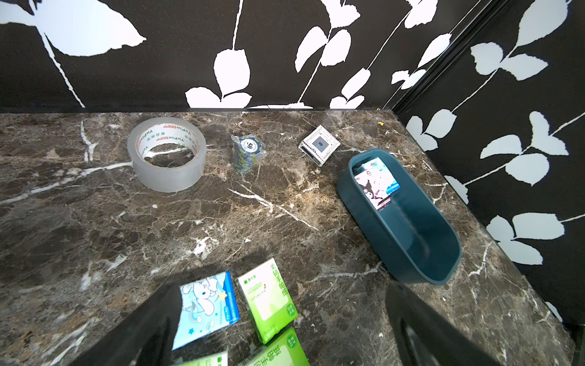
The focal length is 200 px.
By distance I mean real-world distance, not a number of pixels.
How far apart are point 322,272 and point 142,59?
425mm

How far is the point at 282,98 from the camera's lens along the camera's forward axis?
52.1 cm

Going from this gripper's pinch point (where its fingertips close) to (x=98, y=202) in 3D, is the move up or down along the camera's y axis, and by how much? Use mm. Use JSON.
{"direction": "up", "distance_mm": 20}

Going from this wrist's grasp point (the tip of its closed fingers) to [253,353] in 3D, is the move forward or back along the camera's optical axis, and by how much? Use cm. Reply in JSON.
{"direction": "forward", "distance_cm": 14.9}

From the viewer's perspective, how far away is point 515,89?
0.547m

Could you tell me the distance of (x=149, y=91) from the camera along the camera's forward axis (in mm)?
367

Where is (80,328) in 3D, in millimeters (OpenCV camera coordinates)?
(-204, 139, 201)

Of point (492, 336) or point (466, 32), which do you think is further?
point (466, 32)

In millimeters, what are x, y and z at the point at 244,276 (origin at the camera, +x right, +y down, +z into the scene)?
(-54, 115, 256)

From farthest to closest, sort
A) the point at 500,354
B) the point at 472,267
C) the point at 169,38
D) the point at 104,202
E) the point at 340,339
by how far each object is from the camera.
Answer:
the point at 472,267, the point at 500,354, the point at 169,38, the point at 340,339, the point at 104,202

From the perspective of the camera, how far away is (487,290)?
453mm

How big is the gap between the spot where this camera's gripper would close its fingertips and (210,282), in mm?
184

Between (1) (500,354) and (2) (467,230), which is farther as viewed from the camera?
(2) (467,230)

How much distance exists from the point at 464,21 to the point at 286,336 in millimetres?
827

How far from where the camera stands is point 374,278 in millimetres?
357

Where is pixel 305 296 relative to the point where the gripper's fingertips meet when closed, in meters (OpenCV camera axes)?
(0.026, 0.112, 0.204)

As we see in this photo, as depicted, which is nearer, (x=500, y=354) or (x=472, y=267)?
(x=500, y=354)

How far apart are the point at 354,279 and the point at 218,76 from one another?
1.402 ft

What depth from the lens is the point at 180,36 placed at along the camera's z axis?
1.052 ft

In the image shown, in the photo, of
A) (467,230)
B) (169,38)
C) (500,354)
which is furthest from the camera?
(467,230)

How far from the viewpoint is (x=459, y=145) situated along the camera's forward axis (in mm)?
671

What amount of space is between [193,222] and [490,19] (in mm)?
873

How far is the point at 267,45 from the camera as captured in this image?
1.291 feet

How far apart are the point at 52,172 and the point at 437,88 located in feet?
3.137

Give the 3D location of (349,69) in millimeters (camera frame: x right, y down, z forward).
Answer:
(161, -264, 534)

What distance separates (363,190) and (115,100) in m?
0.461

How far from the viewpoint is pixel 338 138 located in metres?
0.534
